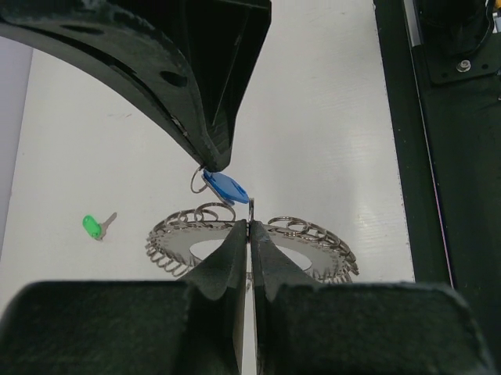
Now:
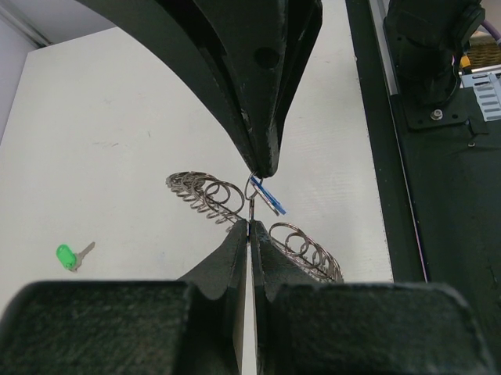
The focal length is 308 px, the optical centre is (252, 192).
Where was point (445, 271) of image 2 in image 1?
[465, 234]
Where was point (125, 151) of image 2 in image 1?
[139, 122]
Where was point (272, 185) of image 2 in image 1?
[285, 150]
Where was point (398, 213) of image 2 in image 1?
[416, 175]
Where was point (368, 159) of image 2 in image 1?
[386, 119]
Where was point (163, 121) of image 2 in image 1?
hidden
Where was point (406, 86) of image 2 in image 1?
[430, 35]
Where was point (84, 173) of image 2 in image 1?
[101, 146]
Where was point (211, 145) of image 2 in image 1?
hidden
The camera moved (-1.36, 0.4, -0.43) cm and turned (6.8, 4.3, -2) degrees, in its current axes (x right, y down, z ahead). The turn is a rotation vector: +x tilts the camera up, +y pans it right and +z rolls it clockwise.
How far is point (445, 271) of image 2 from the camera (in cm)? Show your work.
Same point in image 1: (465, 234)
Lens distortion: small
With the camera's turn undone = (465, 234) rotated by (-6.8, -4.3, 2) degrees = (435, 276)
Shift in x = 435 − 445 = -10 px
Pixels from centre = 435 − 252 = 183 px
Depth = (focal length × move right − pixels from centre × move ahead) ÷ shift = (308 × (-1.36) − 183 × (-0.43)) ÷ (-10) = (-418.88 − (-78.69)) ÷ (-10) = -340.19 ÷ (-10) = 34.0 cm
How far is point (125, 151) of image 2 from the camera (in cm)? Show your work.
Same point in image 1: (139, 122)
Lens distortion: small
With the camera's turn undone = (139, 122) rotated by (-6.8, -4.3, 2) degrees = (117, 154)
Shift in x = 117 − 125 = -8 px, too small to triangulate
Estimated depth ≈ 52.4 cm
